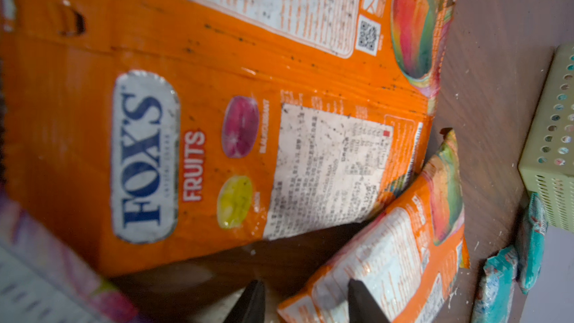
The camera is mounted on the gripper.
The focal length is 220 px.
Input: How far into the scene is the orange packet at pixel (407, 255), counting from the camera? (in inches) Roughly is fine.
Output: 5 inches
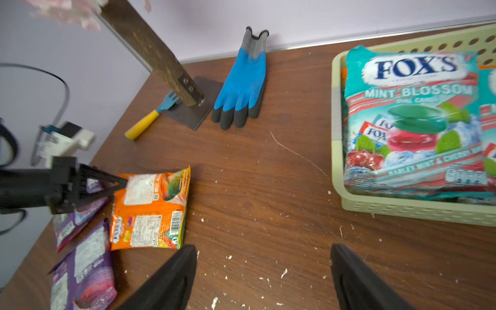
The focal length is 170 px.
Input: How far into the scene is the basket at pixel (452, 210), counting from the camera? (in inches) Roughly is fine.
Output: 6 inches
